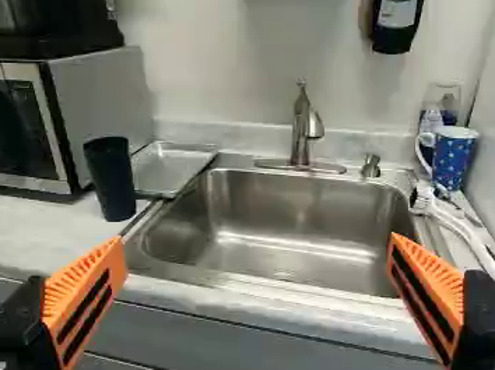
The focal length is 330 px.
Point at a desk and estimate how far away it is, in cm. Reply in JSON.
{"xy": [23, 240], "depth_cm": 66.1}
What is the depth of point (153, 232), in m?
0.703
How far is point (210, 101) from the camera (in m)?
1.052
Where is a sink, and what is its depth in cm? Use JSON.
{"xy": [276, 217], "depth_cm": 96.5}
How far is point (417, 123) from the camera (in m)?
0.939
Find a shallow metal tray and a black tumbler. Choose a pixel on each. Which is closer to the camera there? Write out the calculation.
Shallow metal tray: pixel (175, 172), depth ~ 93.0 cm
Black tumbler: pixel (111, 179), depth ~ 67.5 cm
Depths: 67.5 < 93.0
Answer: black tumbler
